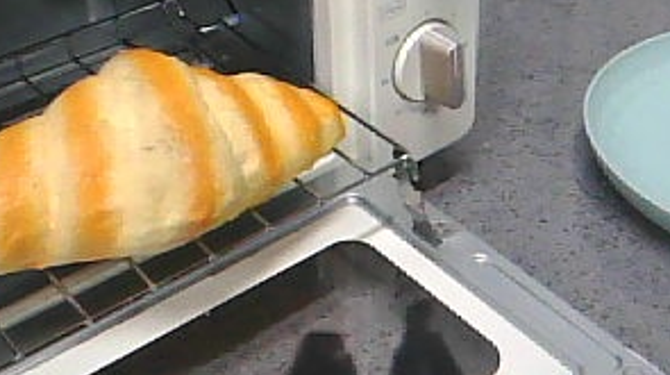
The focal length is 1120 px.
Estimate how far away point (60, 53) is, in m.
0.530
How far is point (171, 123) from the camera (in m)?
0.360
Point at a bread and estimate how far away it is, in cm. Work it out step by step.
Pixel: (155, 151)
Opposite edges: (62, 94), (149, 256)
Size in the image = sqrt((149 - 62)^2 + (256 - 94)^2) = 184 px
Real size: about 6.1 cm
Distance from the camera = focal length * real size / size in the image = 1120 * 6.1 / 184 = 37.1 cm
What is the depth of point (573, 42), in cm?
64.2
